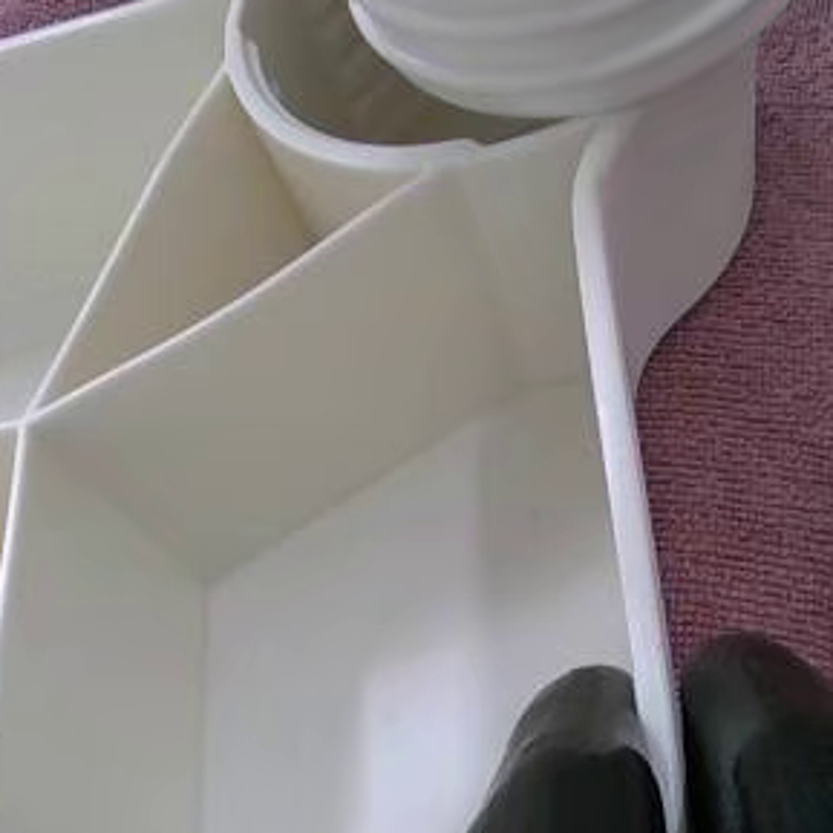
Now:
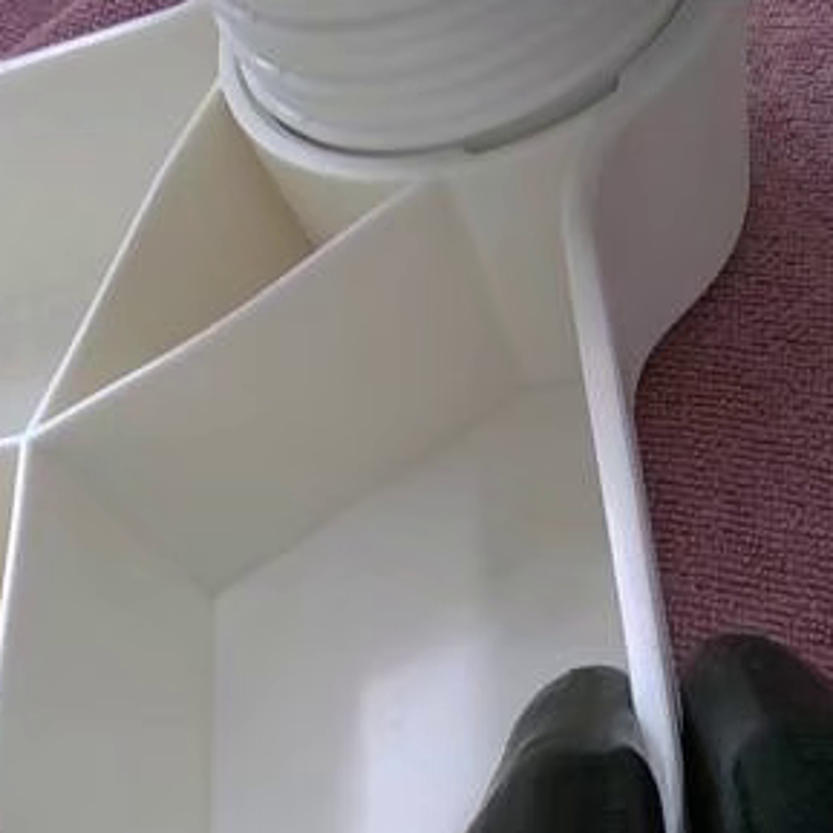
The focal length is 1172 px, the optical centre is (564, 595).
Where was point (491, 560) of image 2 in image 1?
[493, 544]
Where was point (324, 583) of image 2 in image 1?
[328, 572]
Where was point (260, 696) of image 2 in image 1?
[269, 684]
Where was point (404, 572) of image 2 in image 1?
[408, 558]
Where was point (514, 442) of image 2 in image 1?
[511, 428]
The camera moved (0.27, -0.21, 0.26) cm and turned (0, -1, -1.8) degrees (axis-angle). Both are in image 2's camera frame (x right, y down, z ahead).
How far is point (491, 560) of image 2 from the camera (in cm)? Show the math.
In image 1: (493, 544)
Lens distortion: small
With the camera's turn undone = (493, 544) rotated by (0, 1, 1.8) degrees = (515, 542)
Shift in x = 515 - 491 = 24 px
Pixels from centre = 515 - 564 = -49 px
Depth = (focal length * move right - pixels from centre * move ahead) / shift = (1172 * 0.27 - (-49) * 0.26) / 24 = (316.44 - (-12.74)) / 24 = 329.18 / 24 = 13.7 cm
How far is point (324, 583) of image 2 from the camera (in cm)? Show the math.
In image 1: (328, 572)
Lens distortion: small
With the camera's turn undone = (328, 572) rotated by (0, 1, 1.8) degrees = (350, 565)
Shift in x = 350 - 324 = 26 px
Pixels from centre = 350 - 564 = -214 px
Depth = (focal length * move right - pixels from centre * move ahead) / shift = (1172 * 0.27 - (-214) * 0.26) / 26 = (316.44 - (-55.64)) / 26 = 372.08 / 26 = 14.3 cm
